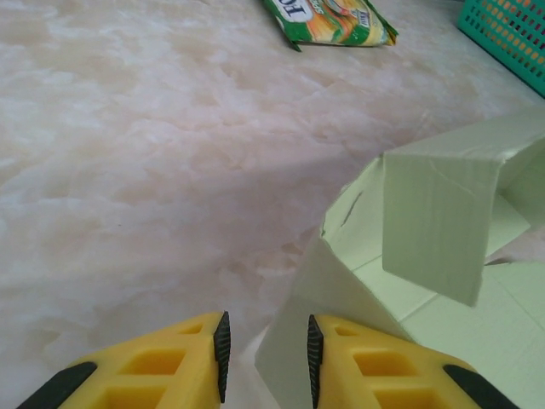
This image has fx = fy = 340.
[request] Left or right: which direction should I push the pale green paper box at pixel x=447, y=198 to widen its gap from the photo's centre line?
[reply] Right.
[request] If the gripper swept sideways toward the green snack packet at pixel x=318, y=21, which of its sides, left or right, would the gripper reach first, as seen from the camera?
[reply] Left.
